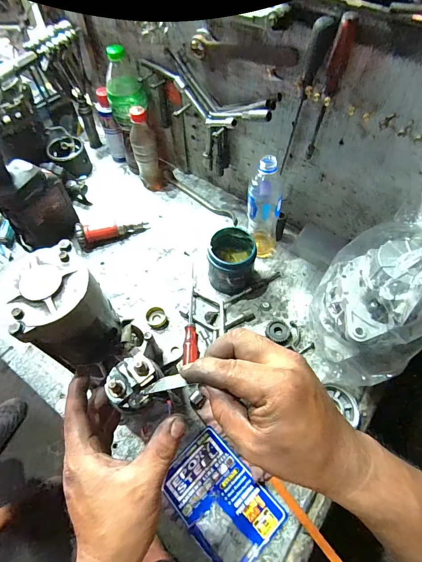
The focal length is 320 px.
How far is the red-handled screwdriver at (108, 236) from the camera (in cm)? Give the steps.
Edges: (75, 230), (149, 228)
Physical size across the line of sight ≈ 16.1 cm
Size in the image = √((149 - 75)² + (230 - 228)²) = 74 px
Depth = focal length · physical size / size in the image = 320 · 16.1 / 74 = 69.6 cm
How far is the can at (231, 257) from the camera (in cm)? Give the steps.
Edges: (231, 226), (231, 296)
Physical size across the line of sight ≈ 13.3 cm
Size in the image = 296 - 226 = 70 px
Depth = focal length · physical size / size in the image = 320 · 13.3 / 70 = 60.8 cm
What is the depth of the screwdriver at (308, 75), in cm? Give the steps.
Edges: (326, 15), (281, 173)
Physical size across the line of sight ≈ 25.6 cm
Size in the image = √((326 - 281)² + (173 - 15)²) = 164 px
Depth = focal length · physical size / size in the image = 320 · 25.6 / 164 = 50.0 cm
